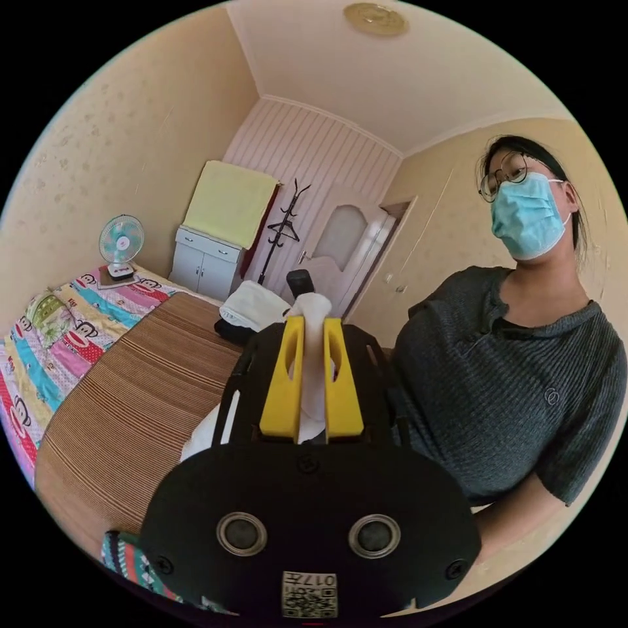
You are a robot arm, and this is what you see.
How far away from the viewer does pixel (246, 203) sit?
Around 2.00 meters.
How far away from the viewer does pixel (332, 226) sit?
Around 2.60 meters.
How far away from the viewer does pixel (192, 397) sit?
Around 0.66 meters.
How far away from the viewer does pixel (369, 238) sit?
Around 2.73 meters.
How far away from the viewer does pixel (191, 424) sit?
Around 0.56 meters.
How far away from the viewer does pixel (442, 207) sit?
Around 1.14 meters.
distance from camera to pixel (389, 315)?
Around 1.51 meters.
